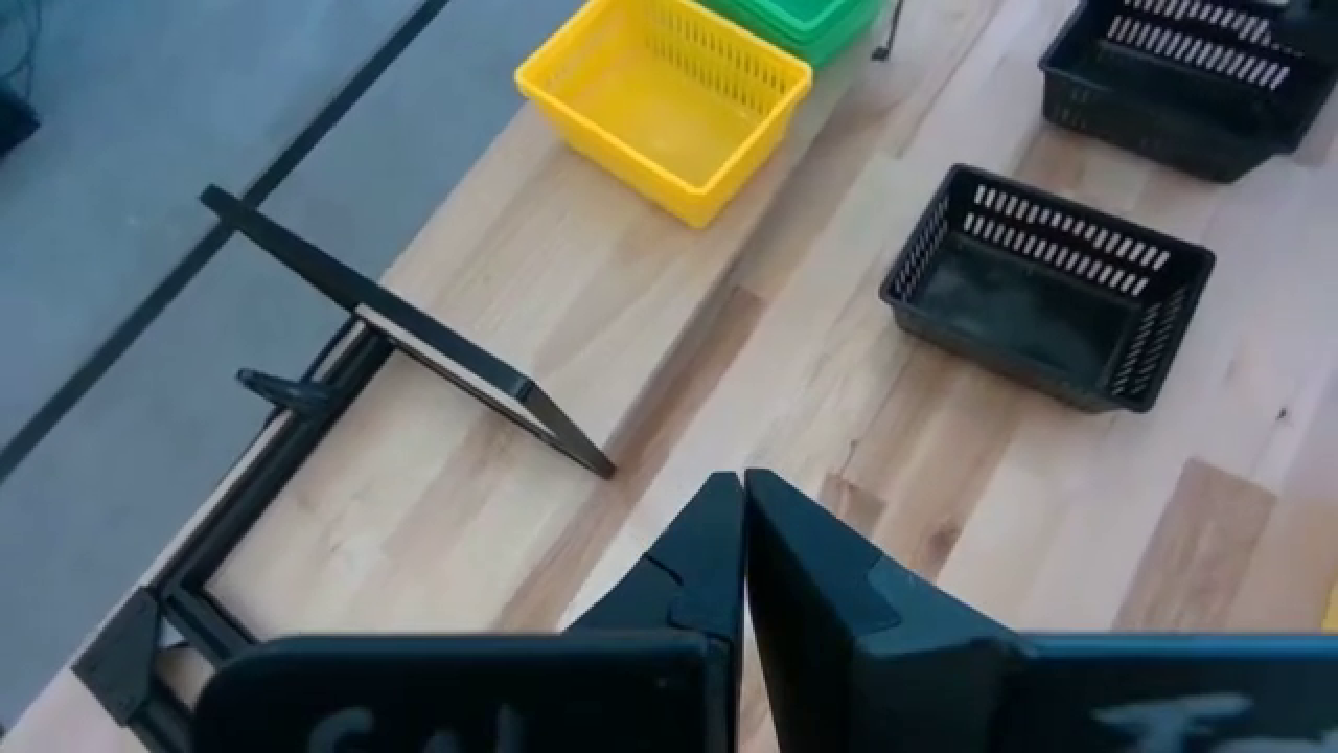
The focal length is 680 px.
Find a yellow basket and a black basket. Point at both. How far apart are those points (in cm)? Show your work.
Yellow basket: at (665, 93), depth ~ 49.7 cm
Black basket: at (1048, 289), depth ~ 44.4 cm
Gap across the image ~ 29.5 cm
Depth gap = 49.7 - 44.4 = 5.3 cm
Distance = sqrt(gap across the image**2 + depth gap**2) = sqrt(29.5**2 + 5.3**2) = 30.0 cm
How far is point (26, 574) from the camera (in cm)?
148.7
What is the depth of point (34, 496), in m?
1.559
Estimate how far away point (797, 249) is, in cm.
48.8
